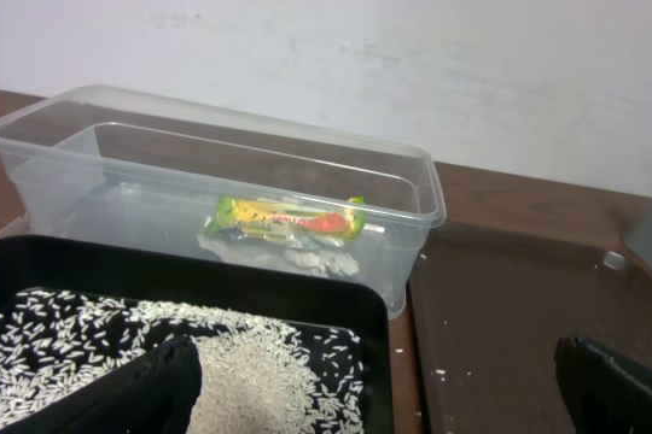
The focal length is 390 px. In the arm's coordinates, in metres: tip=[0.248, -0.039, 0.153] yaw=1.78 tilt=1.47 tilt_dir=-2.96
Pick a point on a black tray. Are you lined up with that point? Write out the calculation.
Black tray: at (30, 259)
Where the gripper would land if it went straight down: below the image
Offset right in the image ≈ -0.210 m
Offset up in the image ≈ 0.150 m
Image right, in the arm's axes = (cos(yaw), sin(yaw)) = (cos(1.78), sin(1.78)) = (-0.208, 0.978)
Image up, in the arm's axes = (-sin(yaw), cos(yaw)) = (-0.978, -0.208)
Move = offset right × image right + offset up × image up = -0.210 × (-0.208, 0.978) + 0.150 × (-0.978, -0.208) = (-0.103, -0.237) m
New position = tip + move = (0.248, -0.039) + (-0.103, -0.237) = (0.145, -0.276) m
Length of the move = √((-0.103)² + (-0.237)²) = 0.258 m
Lined up (within 0.02 m)? 0.258 ≥ 0.02, so no
